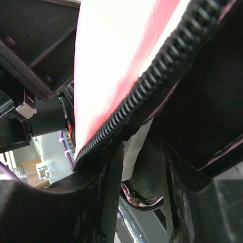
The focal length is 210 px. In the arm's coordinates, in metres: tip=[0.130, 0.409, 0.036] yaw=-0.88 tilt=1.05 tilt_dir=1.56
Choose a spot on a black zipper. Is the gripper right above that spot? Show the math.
Black zipper: at (158, 81)
Going straight down, the gripper lands at: (160, 140)
Offset right in the picture ≈ 0.063 m
Offset up in the picture ≈ 0.054 m
Picture right, in the arm's axes = (cos(yaw), sin(yaw)) = (cos(-0.88), sin(-0.88)) = (0.637, -0.771)
Picture up, in the arm's axes = (-sin(yaw), cos(yaw)) = (0.771, 0.637)
Move = offset right · picture right + offset up · picture up = 0.063 · (0.637, -0.771) + 0.054 · (0.771, 0.637) = (0.082, -0.014) m
Goal = tip + move = (0.130, 0.409) + (0.082, -0.014) = (0.212, 0.395) m
Distance to move = √(0.082² + (-0.014)²) = 0.083 m
Lined up (within 0.02 m)? 0.083 ≥ 0.02, so no
